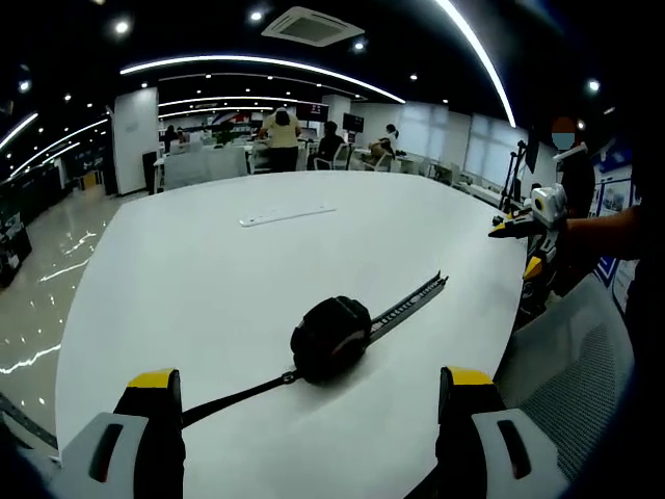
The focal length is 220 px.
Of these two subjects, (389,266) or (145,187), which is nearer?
(389,266)

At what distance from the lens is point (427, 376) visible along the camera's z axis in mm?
219

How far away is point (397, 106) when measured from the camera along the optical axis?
17.590ft

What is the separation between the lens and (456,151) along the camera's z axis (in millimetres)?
4497

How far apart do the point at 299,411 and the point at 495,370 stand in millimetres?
269

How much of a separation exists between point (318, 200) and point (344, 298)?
0.558m

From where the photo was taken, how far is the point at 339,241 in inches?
18.88

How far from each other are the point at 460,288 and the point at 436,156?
6295mm

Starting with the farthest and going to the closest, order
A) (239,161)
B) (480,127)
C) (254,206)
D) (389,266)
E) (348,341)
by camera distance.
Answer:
1. (480,127)
2. (239,161)
3. (254,206)
4. (389,266)
5. (348,341)

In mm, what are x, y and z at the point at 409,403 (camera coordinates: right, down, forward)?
(97, 152, 191)

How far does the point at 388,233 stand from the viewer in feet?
1.769

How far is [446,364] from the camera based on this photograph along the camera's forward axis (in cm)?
23.2

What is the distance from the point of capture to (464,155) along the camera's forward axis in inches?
171.38

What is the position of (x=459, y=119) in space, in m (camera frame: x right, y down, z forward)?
(3.737, -3.919, 4.094)

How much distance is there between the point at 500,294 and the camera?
1.162 ft

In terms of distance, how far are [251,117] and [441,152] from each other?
5.671 metres

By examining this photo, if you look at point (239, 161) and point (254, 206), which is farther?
point (239, 161)

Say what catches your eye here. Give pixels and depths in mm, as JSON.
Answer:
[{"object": "thin black strap", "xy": [229, 400], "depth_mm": 183}]
